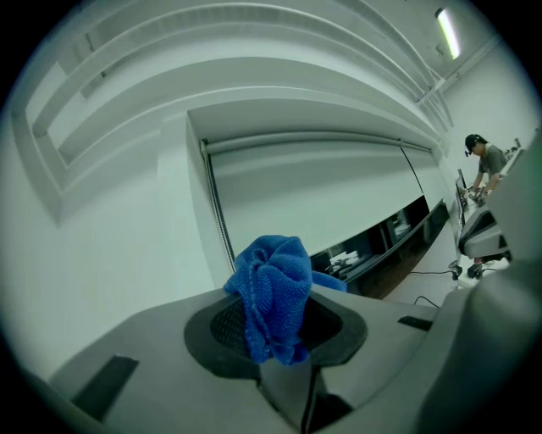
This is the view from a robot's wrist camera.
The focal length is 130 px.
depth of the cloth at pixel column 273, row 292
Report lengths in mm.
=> It's 84mm away.
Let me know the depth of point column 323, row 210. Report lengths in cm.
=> About 55.5cm from the camera.
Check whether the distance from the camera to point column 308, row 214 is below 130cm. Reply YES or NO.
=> YES
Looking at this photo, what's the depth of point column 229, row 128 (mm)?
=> 486mm or so.
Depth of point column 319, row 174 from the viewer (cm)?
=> 60.0cm or so.
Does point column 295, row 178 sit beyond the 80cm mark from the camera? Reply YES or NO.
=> NO
